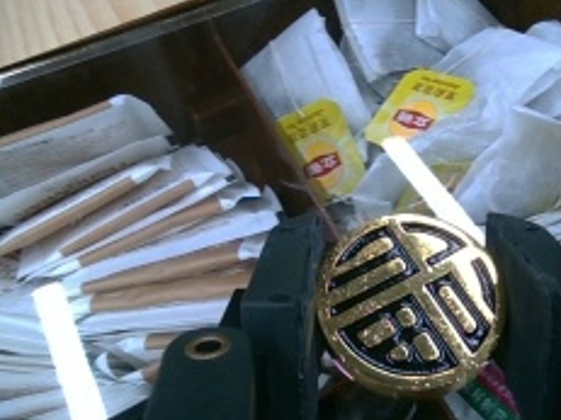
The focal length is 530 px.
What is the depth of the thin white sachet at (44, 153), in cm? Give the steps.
Actual span ~ 1.5 cm
Endpoints: (36, 127), (51, 175)
Apparent span = sqrt((51 - 36)**2 + (175 - 127)**2) = 50 px
Depth = focal length * actual span / apparent span = 530 * 1.5 / 50 = 15.9 cm
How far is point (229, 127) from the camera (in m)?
0.20
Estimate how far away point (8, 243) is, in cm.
15.5
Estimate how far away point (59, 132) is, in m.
0.16
